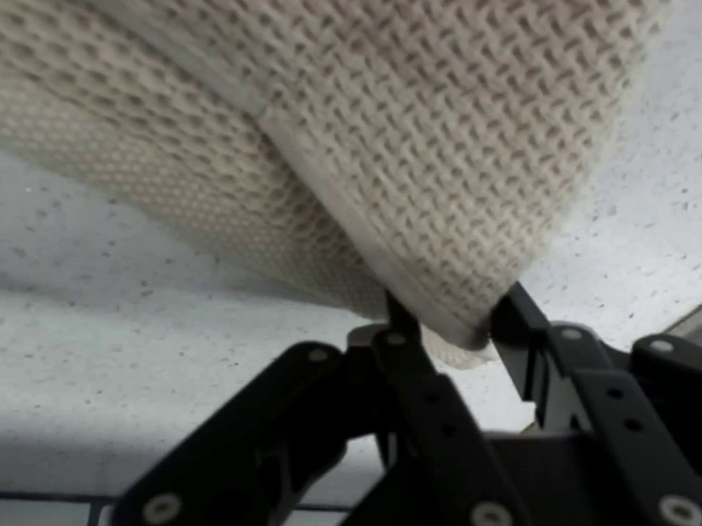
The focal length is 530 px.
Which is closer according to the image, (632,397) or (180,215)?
(632,397)

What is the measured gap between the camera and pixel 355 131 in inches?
4.48

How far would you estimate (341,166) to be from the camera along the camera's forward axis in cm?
11.8

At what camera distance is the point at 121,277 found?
0.16 metres

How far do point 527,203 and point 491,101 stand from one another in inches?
1.10

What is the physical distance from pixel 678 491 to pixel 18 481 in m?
0.27

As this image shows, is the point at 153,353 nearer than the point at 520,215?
No

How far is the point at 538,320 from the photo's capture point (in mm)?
131

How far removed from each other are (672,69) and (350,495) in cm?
26.6

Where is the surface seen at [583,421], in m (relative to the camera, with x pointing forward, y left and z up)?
(0.093, -0.040, -0.028)

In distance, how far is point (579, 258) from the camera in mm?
178

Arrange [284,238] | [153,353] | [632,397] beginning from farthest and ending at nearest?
[153,353]
[284,238]
[632,397]

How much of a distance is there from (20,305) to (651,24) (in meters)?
0.18

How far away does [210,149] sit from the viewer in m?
0.12

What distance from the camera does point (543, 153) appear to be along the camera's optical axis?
116 mm

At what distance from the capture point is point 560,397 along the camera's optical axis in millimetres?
108

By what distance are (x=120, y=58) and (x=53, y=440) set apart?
0.608ft

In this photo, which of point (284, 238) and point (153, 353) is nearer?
point (284, 238)

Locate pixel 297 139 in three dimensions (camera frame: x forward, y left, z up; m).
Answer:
(0.114, 0.011, 0.026)

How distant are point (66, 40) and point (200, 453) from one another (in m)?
0.08

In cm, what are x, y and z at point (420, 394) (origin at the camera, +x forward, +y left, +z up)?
(9.6, -1.3, -2.4)

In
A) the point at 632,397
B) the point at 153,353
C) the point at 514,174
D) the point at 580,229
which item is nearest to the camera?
the point at 632,397

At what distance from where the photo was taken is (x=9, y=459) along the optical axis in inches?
9.18
